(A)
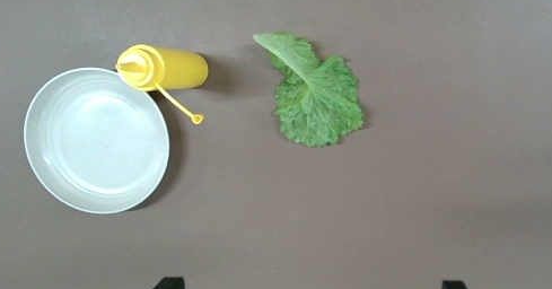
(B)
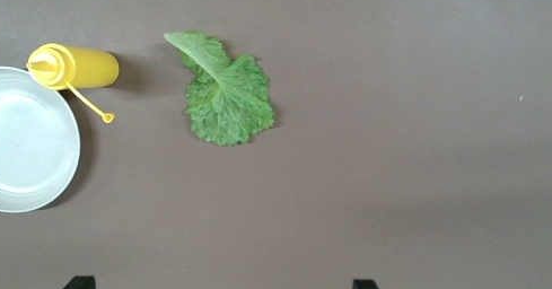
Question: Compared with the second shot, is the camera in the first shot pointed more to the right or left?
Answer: Left.

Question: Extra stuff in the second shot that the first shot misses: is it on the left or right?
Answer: Right.

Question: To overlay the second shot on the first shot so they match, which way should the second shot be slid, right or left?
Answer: Right.

